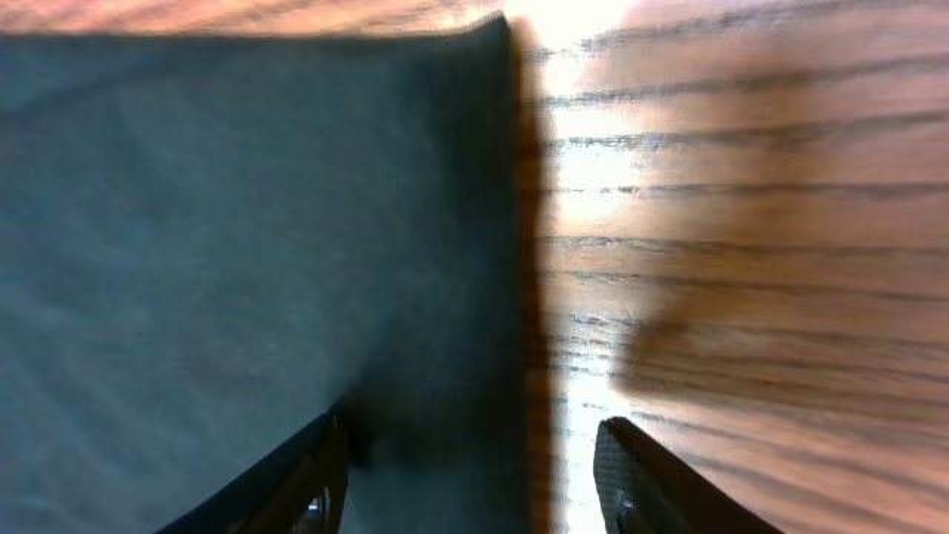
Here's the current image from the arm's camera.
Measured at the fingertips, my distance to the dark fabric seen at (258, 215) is 0.070 metres.
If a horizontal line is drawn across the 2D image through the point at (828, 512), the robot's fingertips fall above it.
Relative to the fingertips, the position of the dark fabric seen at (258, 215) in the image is higher.
